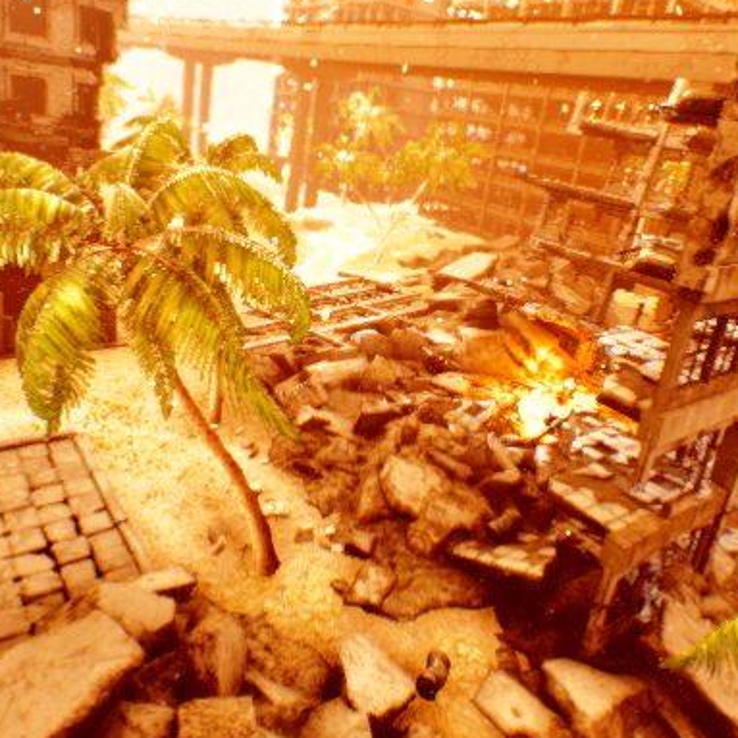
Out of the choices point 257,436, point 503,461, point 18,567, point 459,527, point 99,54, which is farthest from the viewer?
point 99,54

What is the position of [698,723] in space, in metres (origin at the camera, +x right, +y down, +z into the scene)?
(6.71, 7.09, 13.94)

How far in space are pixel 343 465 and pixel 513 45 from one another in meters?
34.1

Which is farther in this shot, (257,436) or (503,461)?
(257,436)

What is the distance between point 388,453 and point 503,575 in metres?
5.56

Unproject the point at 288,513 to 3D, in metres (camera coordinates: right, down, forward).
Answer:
(-2.36, 4.03, 18.56)

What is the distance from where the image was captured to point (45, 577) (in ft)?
50.8

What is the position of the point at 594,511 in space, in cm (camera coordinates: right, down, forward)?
(503, 307, 1454)

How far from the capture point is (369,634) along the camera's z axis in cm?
1553

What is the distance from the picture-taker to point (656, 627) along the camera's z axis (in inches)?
579

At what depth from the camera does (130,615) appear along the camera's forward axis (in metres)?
13.5

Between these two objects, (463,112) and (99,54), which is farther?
(463,112)

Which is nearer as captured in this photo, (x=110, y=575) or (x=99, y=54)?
(x=110, y=575)

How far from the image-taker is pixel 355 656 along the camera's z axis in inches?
555

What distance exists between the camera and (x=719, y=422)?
47.7 ft

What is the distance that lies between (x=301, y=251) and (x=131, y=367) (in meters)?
36.1

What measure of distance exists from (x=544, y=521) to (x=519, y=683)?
535cm

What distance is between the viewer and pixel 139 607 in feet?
45.2

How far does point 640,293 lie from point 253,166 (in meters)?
40.4

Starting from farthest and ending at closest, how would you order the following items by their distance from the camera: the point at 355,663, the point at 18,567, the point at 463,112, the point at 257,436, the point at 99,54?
the point at 463,112 → the point at 99,54 → the point at 257,436 → the point at 18,567 → the point at 355,663

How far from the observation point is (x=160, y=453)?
21.1 m

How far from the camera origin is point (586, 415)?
63.3 ft

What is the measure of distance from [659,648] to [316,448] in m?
11.2
